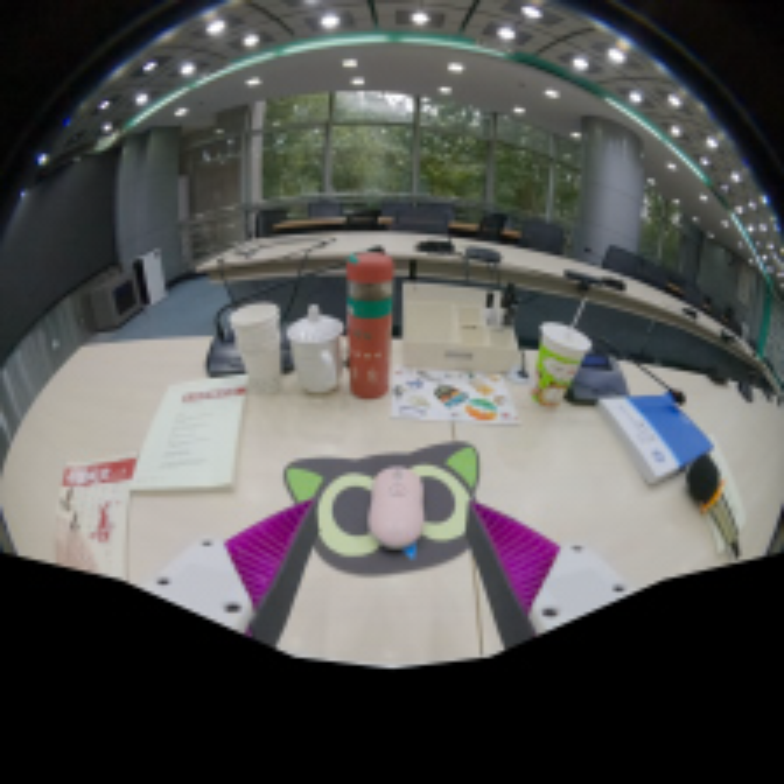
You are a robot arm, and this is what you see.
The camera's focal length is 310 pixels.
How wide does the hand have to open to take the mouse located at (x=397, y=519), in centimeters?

5.0 cm, roughly.

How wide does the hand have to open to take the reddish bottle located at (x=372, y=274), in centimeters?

5.9 cm, roughly.

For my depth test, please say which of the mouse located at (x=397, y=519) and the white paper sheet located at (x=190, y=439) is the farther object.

I think the white paper sheet.

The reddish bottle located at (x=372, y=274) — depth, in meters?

I'd estimate 0.382 m.

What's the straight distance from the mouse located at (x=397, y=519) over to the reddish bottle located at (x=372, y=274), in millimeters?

Looks like 297 mm.

